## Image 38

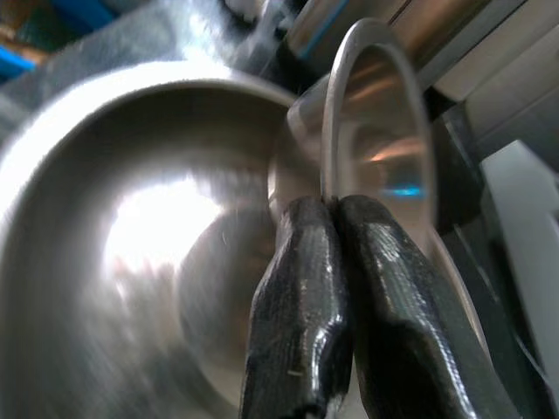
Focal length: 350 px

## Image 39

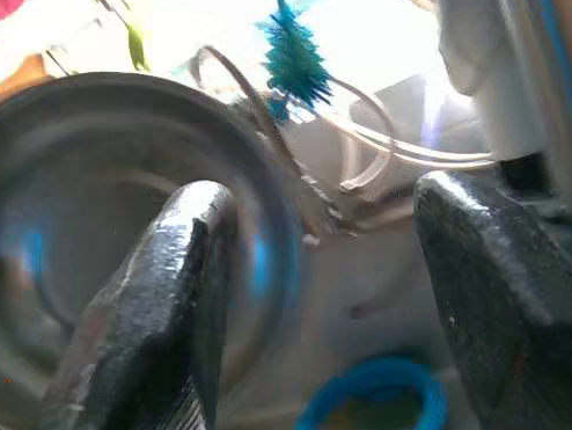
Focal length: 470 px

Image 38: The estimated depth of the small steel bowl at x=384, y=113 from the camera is 17.7 centimetres.
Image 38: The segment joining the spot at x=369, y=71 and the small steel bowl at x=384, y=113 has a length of 2.4 centimetres.
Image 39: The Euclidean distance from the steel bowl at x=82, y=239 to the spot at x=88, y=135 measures 4.9 centimetres.
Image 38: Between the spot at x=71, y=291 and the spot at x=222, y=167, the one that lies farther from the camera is the spot at x=222, y=167.
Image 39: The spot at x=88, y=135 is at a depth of 20.0 centimetres.
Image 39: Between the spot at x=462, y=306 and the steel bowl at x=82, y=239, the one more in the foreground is the spot at x=462, y=306.
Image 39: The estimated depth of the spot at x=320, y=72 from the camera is 37.9 centimetres.
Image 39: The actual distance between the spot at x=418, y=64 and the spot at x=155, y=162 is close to 39.8 centimetres.
